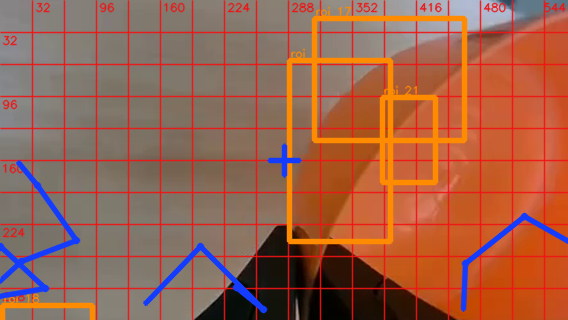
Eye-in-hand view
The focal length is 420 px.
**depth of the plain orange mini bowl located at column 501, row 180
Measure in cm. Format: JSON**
{"result_cm": 14.4}

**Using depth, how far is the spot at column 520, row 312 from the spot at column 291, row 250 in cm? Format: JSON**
{"result_cm": 9.9}

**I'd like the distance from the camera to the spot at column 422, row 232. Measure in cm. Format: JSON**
{"result_cm": 14.2}

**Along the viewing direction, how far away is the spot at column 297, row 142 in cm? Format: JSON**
{"result_cm": 15.8}

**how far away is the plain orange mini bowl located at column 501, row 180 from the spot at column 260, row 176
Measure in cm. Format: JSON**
{"result_cm": 8.2}

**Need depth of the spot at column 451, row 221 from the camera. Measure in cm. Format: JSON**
{"result_cm": 14.4}

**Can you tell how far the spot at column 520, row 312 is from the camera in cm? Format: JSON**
{"result_cm": 14.1}

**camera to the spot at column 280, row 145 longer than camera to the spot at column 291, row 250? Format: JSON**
{"result": true}

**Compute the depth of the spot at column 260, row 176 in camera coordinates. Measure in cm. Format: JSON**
{"result_cm": 15.3}

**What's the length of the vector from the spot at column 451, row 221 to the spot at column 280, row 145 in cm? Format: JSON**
{"result_cm": 6.5}

